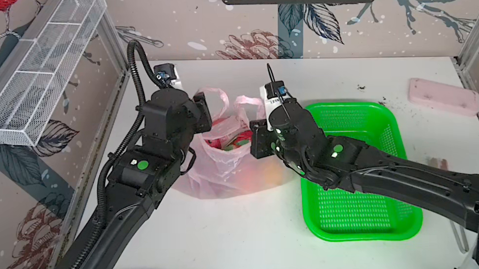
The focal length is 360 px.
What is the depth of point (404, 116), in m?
1.106
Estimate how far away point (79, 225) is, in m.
0.882
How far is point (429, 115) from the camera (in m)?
1.105
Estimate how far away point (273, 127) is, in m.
0.593
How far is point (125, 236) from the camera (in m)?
0.534
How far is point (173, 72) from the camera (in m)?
0.654
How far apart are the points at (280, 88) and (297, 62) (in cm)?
58.7
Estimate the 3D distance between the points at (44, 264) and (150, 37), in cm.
71.7
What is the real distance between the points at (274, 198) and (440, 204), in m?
0.507
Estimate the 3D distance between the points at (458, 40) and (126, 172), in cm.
115.6
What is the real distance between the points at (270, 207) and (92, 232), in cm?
52.3
